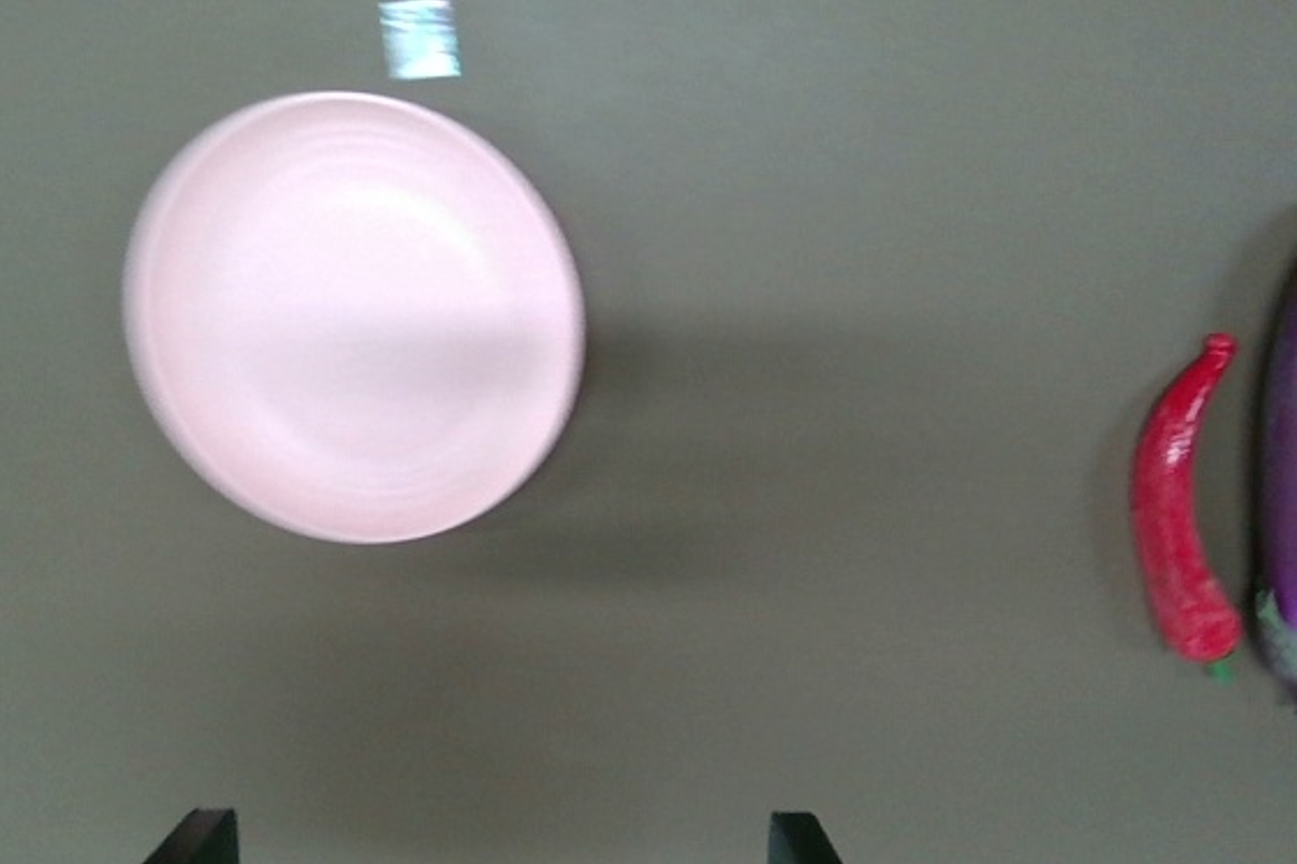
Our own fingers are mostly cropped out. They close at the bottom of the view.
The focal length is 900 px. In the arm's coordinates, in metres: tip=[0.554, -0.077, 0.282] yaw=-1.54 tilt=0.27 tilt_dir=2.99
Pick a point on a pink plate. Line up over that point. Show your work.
Pink plate: pixel (353, 316)
Going straight down, the gripper lands at: (569, 412)
Error right in the picture ≈ -0.101 m
Error up in the picture ≈ 0.048 m
Picture right, in the arm's axes = (cos(yaw), sin(yaw)) = (cos(-1.54), sin(-1.54)) = (0.031, -1.000)
Picture up, in the arm's axes = (-sin(yaw), cos(yaw)) = (1.000, 0.031)
Move = error right * picture right + error up * picture up = -0.101 * (0.031, -1.000) + 0.048 * (1.000, 0.031) = (0.045, 0.102) m
Target = tip + move = (0.554, -0.077) + (0.045, 0.102) = (0.599, 0.025) m
Distance to move = sqrt(0.045^2 + 0.102^2) = 0.111 m
Lined up before the move (within 0.02 m)? 0.111 >= 0.02, so no
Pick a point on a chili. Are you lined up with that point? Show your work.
Chili: pixel (1182, 536)
Going straight down, the gripper lands at: (569, 412)
Error right in the picture ≈ 0.294 m
Error up in the picture ≈ -0.059 m
Picture right, in the arm's axes = (cos(yaw), sin(yaw)) = (cos(-1.54), sin(-1.54)) = (0.031, -1.000)
Picture up, in the arm's axes = (-sin(yaw), cos(yaw)) = (1.000, 0.031)
Move = error right * picture right + error up * picture up = 0.294 * (0.031, -1.000) + (-0.059) * (1.000, 0.031) = (-0.050, -0.296) m
Target = tip + move = (0.554, -0.077) + (-0.050, -0.296) = (0.504, -0.373) m
Distance to move = sqrt((-0.050)^2 + (-0.296)^2) = 0.300 m
Lined up (within 0.02 m)? 0.300 >= 0.02, so no
